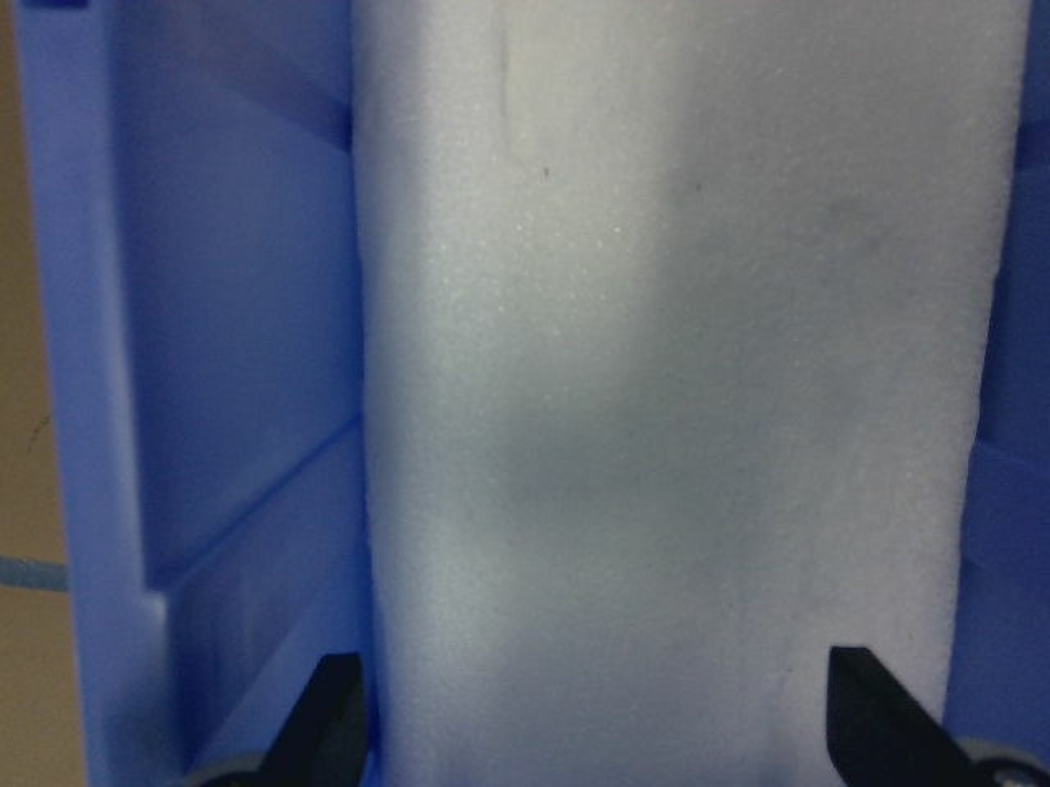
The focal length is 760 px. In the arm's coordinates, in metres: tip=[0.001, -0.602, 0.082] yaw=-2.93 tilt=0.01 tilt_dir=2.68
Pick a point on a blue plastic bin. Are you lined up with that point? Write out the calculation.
Blue plastic bin: at (191, 148)
Going straight down, the gripper lands at: (573, 575)
Error right in the image: about -0.065 m
Error up in the image: about 0.102 m
Image right, in the arm's axes = (cos(yaw), sin(yaw)) = (cos(-2.93), sin(-2.93)) = (-0.978, -0.210)
Image up, in the arm's axes = (-sin(yaw), cos(yaw)) = (0.210, -0.978)
Move = error right * image right + error up * image up = -0.065 * (-0.978, -0.210) + 0.102 * (0.210, -0.978) = (0.085, -0.086) m
New position = tip + move = (0.001, -0.602) + (0.085, -0.086) = (0.086, -0.688) m
Length of the move = sqrt(0.085^2 + (-0.086)^2) = 0.121 m
Lined up (within 0.02 m)? 0.121 >= 0.02, so no
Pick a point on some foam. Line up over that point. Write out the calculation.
Foam: at (680, 241)
Going straight down, the gripper lands at: (573, 575)
Error right in the image: about 0.029 m
Error up in the image: about 0.093 m
Image right, in the arm's axes = (cos(yaw), sin(yaw)) = (cos(-2.93), sin(-2.93)) = (-0.978, -0.210)
Image up, in the arm's axes = (-sin(yaw), cos(yaw)) = (0.210, -0.978)
Move = error right * image right + error up * image up = 0.029 * (-0.978, -0.210) + 0.093 * (0.210, -0.978) = (-0.009, -0.097) m
New position = tip + move = (0.001, -0.602) + (-0.009, -0.097) = (-0.008, -0.699) m
Length of the move = sqrt((-0.009)^2 + (-0.097)^2) = 0.097 m
Lined up to begin with (within 0.02 m)? 0.097 >= 0.02, so no
